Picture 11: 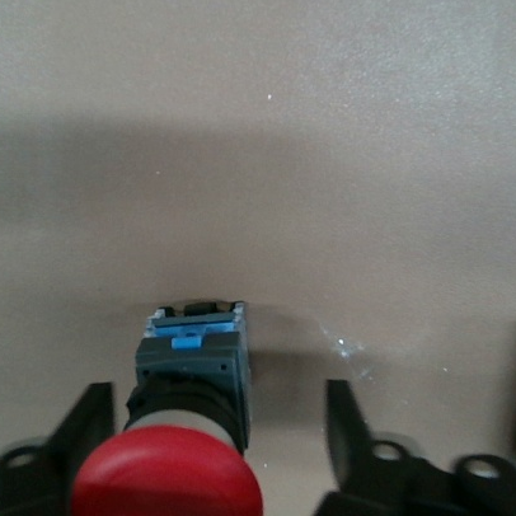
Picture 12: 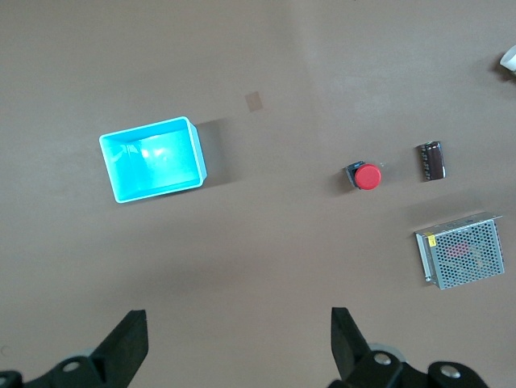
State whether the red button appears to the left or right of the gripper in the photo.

right

